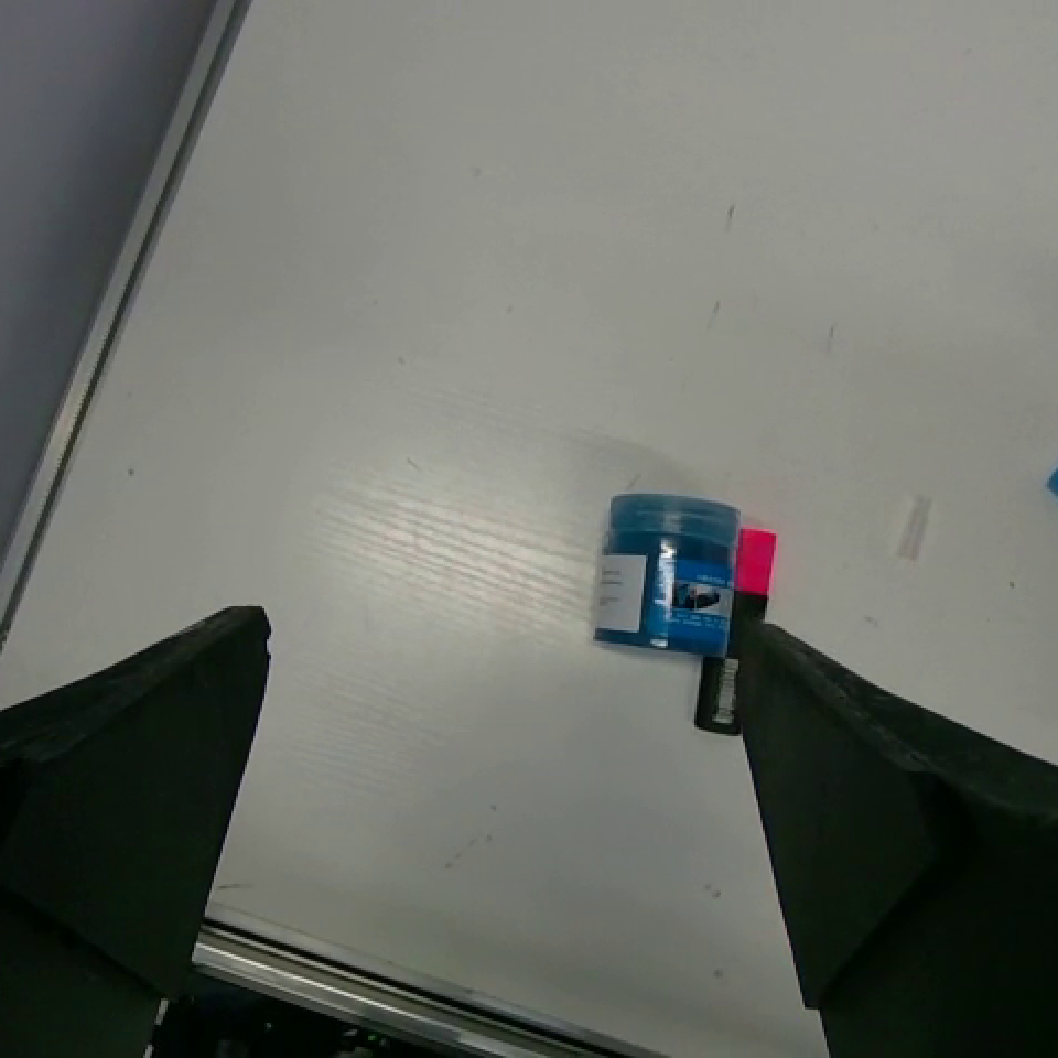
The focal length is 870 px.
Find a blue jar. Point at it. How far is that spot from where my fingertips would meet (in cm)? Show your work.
Where the fingertips would meet: at (495, 634), depth ≈ 14.9 cm
Blue jar: at (671, 545), depth ≈ 39.4 cm
Forward = object depth - fingertip depth = 39.4 - 14.9 = 24.5 cm
Right of the fingertips ≈ 7.0 cm
Down from the fingertips ≈ -1.3 cm
Total distance = √(forward² + right² + down²) = √(24.5² + 7.0² + (-1.3)²) = 25.5 cm
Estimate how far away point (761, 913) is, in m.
0.435
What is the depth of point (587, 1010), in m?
0.430
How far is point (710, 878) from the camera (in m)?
0.437
